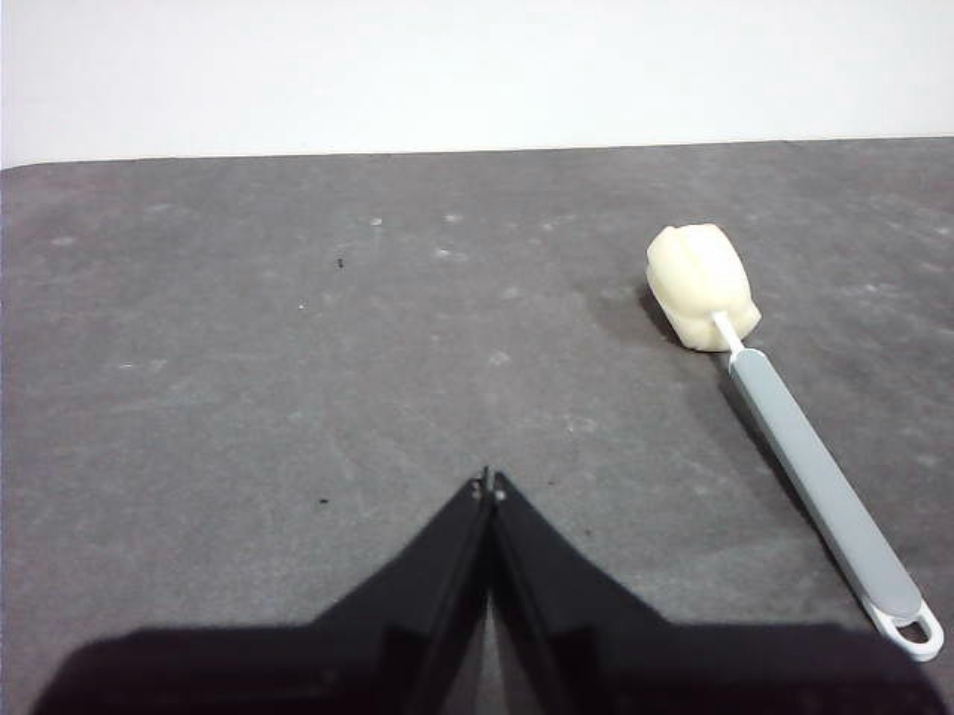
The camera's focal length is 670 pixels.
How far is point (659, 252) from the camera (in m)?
0.416
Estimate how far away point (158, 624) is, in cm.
24.1
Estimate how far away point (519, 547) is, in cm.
9.9
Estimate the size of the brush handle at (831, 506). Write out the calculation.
Real size ≈ 15.9 cm
Edges: (733, 354), (929, 657)
Apparent size = √((929 - 733)² + (657 - 354)²) = 361 px
